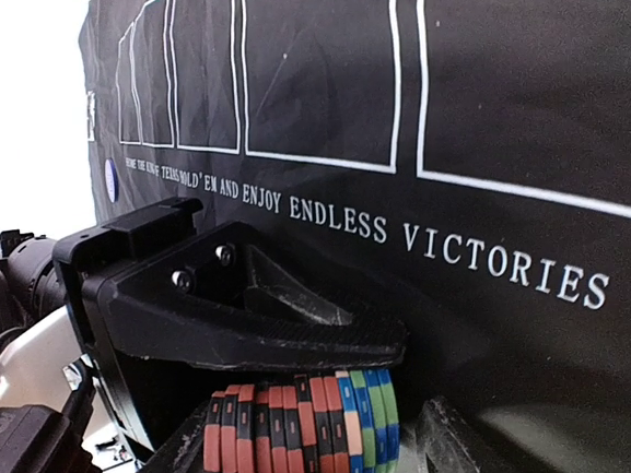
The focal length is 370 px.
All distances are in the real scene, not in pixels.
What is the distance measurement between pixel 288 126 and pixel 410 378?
88mm

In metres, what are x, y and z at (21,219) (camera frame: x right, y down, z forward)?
(-0.633, -0.033, 0.629)

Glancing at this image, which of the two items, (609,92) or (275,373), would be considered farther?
(275,373)

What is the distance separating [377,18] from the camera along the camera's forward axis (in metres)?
0.084

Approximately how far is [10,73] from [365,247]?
2.674 ft

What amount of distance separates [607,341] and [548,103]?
0.165 feet

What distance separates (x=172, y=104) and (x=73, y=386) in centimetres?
15.4

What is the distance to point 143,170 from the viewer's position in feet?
0.836

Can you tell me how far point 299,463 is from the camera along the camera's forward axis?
6.9cm

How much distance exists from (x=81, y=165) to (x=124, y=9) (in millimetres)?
415

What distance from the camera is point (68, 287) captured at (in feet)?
0.319

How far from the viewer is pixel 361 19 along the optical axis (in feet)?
0.287

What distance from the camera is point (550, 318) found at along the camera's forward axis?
0.068 m

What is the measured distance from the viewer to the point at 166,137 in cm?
20.7

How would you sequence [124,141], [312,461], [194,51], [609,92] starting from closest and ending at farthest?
1. [609,92]
2. [312,461]
3. [194,51]
4. [124,141]

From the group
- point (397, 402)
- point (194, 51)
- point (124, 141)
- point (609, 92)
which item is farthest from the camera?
point (124, 141)

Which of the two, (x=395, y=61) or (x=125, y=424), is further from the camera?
(x=125, y=424)

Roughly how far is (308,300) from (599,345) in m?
0.083

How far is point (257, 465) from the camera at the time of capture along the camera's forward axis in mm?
69

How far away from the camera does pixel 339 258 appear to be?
0.376 feet

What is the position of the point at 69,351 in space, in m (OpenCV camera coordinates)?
(-0.082, 0.039, 0.102)

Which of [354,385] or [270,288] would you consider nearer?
[354,385]

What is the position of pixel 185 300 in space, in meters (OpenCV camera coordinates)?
(-0.034, 0.017, 0.093)
